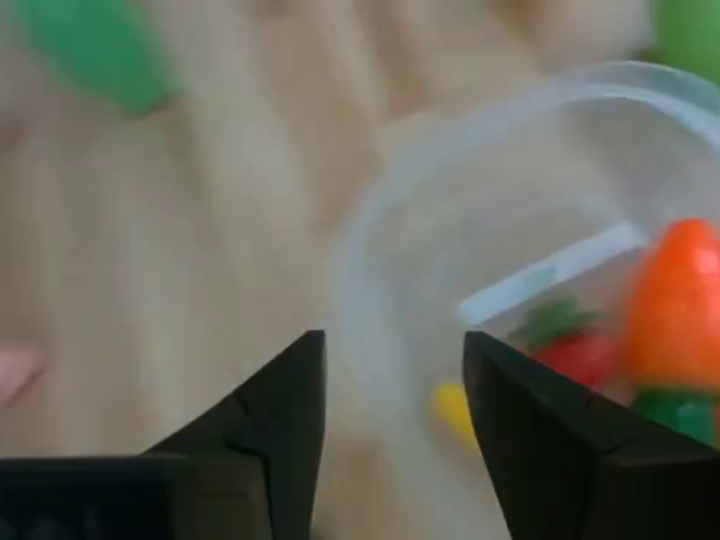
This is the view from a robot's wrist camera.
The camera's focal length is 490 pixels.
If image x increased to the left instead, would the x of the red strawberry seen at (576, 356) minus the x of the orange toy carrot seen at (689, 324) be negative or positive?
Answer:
positive
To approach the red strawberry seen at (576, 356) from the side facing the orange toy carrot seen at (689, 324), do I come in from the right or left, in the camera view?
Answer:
right
